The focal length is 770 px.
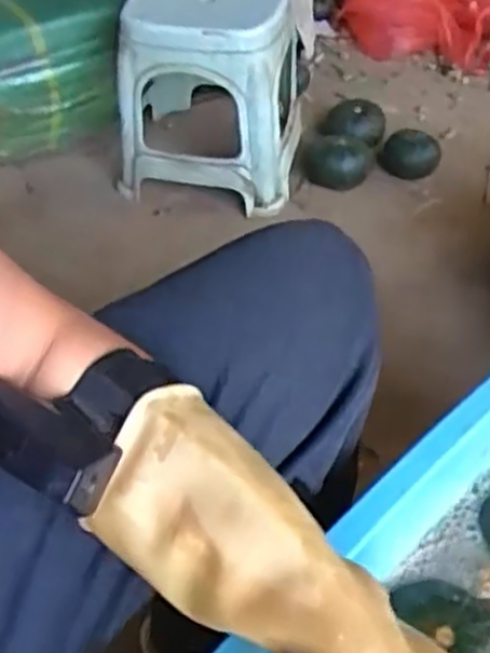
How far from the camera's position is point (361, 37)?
1.593 meters

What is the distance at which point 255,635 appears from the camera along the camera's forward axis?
32.1cm

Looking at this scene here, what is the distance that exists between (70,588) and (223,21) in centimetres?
84.9

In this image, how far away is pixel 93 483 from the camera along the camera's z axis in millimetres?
321

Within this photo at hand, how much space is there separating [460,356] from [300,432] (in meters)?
0.589

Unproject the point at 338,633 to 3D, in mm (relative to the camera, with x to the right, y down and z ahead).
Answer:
(36, 117, 296)

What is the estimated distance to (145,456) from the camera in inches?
13.64

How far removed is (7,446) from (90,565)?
5.41 inches

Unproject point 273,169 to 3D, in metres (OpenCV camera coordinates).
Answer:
(0.045, -0.245, 1.199)

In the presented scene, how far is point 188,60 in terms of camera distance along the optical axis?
1.072m

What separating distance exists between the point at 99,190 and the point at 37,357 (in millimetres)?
941

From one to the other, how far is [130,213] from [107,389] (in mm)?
919

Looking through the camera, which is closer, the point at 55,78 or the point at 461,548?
the point at 461,548

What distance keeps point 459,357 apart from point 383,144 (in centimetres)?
45.6

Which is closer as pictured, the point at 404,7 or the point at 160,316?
the point at 160,316

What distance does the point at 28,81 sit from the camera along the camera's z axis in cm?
120.4

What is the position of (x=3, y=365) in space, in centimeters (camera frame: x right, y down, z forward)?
(-10.9, 1.7, 35.4)

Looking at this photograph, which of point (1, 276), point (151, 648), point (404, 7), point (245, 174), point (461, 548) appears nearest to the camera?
point (1, 276)

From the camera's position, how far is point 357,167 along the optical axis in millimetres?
1218

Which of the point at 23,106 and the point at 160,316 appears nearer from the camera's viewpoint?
the point at 160,316

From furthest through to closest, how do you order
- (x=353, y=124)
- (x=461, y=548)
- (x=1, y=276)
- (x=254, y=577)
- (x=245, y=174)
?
(x=353, y=124)
(x=245, y=174)
(x=461, y=548)
(x=1, y=276)
(x=254, y=577)

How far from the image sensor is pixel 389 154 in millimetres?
1265

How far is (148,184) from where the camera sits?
1.227 metres
